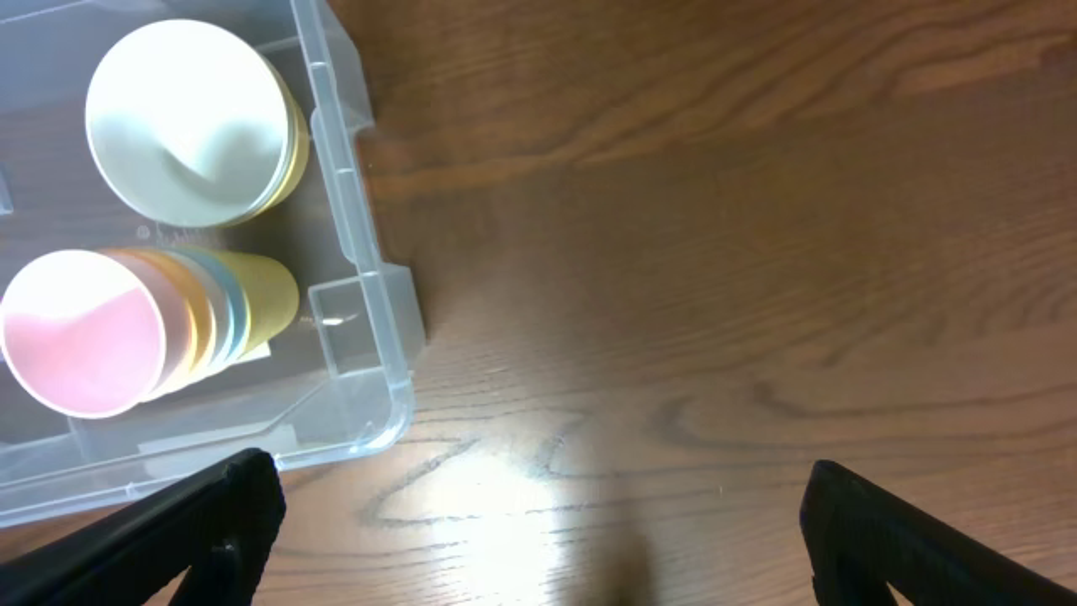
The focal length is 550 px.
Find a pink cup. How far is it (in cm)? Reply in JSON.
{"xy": [79, 312], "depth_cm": 24.2}
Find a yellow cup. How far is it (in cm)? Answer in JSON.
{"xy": [263, 276], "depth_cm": 34.8}
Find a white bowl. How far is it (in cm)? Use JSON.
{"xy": [189, 120], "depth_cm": 36.2}
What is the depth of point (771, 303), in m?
0.394
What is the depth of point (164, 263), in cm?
26.8
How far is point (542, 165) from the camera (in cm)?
38.8
